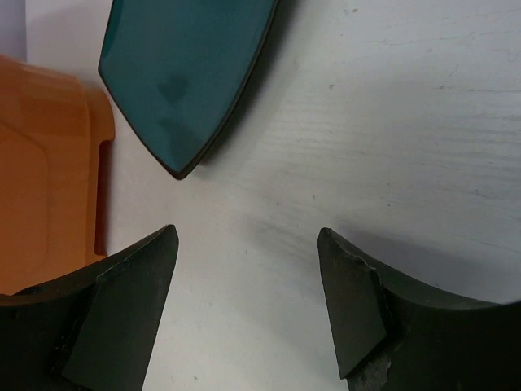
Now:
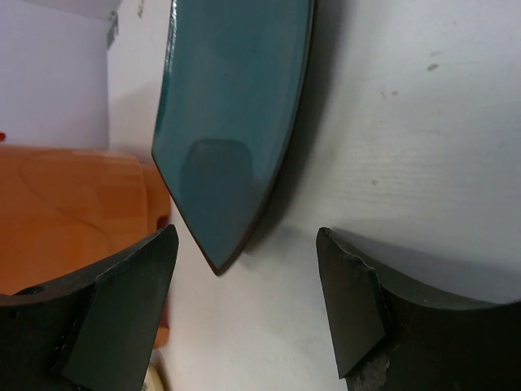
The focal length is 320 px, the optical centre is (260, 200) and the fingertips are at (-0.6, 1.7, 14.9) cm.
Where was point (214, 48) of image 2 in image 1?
out of view
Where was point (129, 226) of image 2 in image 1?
[69, 144]
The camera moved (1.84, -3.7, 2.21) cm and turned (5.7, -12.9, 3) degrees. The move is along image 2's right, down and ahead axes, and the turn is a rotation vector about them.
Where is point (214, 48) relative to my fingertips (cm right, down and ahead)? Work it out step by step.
Match in image 1: out of view, so can't triangulate
Depth by eye ≈ 20.4 cm
Right of the camera = (x - centre x) · depth / focal length = (214 - 260) · 20.4 / 320 = -2.9 cm
Down from the camera = (y - centre y) · depth / focal length = (48 - 200) · 20.4 / 320 = -9.7 cm
From the fingertips = (right, down, depth) - fingertips = (-2.9, -9.7, 20.4) - (-0.6, 1.7, 14.9) = (-2.3, -11.4, 5.5) cm
Between the fingers? no
